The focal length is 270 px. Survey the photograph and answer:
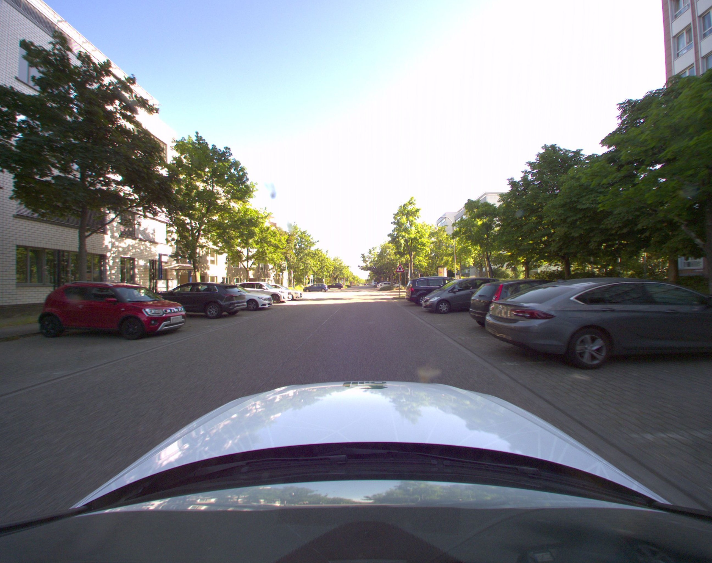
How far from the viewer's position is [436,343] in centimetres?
663

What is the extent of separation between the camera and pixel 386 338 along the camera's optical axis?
23.7 feet

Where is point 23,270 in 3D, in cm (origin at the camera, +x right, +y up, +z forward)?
(-1893, 50, 1494)

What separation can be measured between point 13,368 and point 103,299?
3423mm

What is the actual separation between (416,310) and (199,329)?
968 cm

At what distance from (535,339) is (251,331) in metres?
7.84

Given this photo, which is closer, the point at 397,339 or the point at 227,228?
the point at 397,339

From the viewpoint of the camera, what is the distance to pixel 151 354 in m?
6.06

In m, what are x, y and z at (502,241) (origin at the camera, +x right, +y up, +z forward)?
(9.51, 2.55, 17.87)

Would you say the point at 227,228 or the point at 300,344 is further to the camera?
the point at 227,228

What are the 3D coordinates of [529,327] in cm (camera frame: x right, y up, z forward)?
(287, -80, 454)

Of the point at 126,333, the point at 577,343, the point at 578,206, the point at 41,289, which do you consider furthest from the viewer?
the point at 41,289

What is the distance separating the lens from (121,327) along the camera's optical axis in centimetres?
757

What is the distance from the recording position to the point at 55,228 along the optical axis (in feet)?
50.1

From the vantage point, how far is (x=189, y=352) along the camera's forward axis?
617cm

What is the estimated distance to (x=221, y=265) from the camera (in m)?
33.1

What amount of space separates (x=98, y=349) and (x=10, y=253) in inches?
523

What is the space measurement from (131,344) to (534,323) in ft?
30.8

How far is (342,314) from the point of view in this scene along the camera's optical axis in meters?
13.0

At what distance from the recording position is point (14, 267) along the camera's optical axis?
44.0ft

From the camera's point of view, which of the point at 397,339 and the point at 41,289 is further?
the point at 41,289

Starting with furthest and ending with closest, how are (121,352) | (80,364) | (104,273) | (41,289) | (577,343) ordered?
(104,273), (41,289), (121,352), (80,364), (577,343)

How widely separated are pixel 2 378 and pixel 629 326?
10.5m
